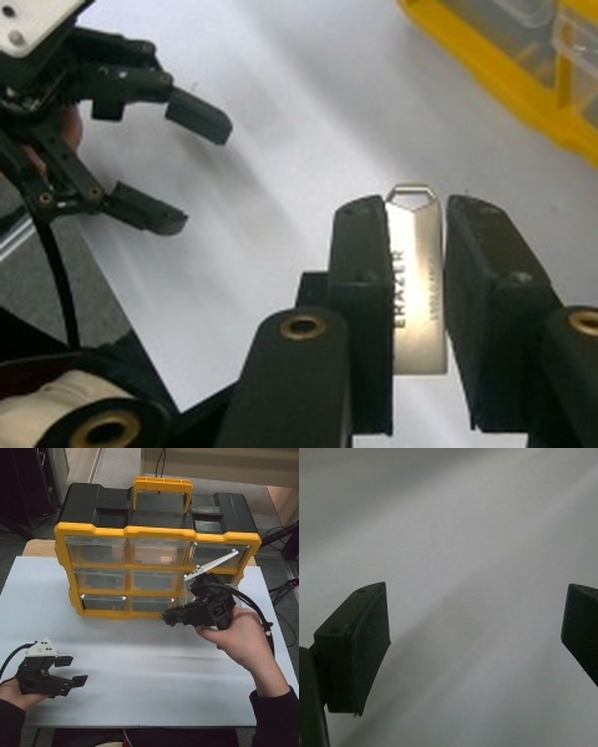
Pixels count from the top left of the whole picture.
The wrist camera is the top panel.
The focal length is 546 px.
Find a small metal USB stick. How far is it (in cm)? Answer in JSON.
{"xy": [419, 278], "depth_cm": 10.3}
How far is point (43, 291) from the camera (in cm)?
126.4
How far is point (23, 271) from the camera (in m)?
1.297
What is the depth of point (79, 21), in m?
0.467
